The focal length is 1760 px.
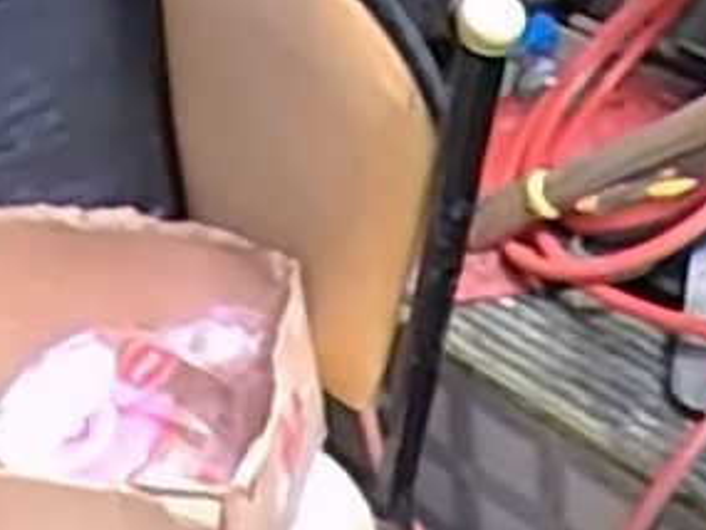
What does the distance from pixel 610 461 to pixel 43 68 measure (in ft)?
1.73

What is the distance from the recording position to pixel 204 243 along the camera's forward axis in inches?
50.65

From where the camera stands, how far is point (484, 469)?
4.776ft

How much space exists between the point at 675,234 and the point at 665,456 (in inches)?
7.92

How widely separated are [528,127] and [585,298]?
0.921 ft

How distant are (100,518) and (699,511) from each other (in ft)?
1.43

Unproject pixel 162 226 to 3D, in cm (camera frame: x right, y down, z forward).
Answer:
(-13.8, -2.8, 129.4)

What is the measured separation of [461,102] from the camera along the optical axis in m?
1.16

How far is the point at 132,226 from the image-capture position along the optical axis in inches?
51.08

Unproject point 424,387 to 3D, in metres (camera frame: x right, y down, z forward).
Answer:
(0.053, 0.091, 1.307)

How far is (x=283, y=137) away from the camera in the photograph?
4.164 feet

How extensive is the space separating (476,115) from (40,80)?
392 mm

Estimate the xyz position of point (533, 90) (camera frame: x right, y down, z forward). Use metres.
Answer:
(0.169, -0.163, 1.638)

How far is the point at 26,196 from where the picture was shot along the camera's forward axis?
1.33m

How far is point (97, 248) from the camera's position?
131.4cm

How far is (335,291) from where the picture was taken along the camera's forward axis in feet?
4.20

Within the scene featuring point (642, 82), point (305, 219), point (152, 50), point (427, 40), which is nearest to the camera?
point (427, 40)

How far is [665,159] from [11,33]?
0.50m

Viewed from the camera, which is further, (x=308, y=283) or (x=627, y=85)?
(x=627, y=85)

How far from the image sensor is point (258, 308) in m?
1.28

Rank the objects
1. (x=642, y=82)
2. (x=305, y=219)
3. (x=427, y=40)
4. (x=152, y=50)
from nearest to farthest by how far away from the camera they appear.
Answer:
1. (x=427, y=40)
2. (x=305, y=219)
3. (x=152, y=50)
4. (x=642, y=82)

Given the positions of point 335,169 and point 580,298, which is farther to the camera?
point 580,298

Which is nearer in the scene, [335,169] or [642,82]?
[335,169]
